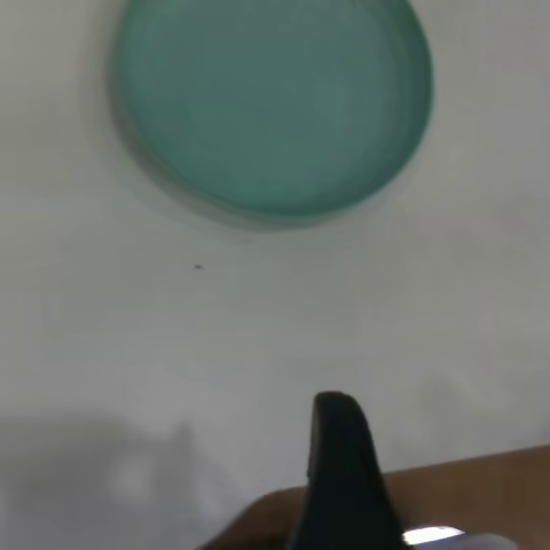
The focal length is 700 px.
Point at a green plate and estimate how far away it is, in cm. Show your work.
Location: (285, 108)
Edge pixels: (124, 109), (430, 109)
Apparent span = 430 − 124 = 306 px
Physical span ≈ 18.8 cm
Depth = focal length × physical span ÷ apparent span = 700 × 18.8 ÷ 306 = 43.0 cm
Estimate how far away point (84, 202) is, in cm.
40.9
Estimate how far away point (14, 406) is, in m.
0.382
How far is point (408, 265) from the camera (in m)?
0.440
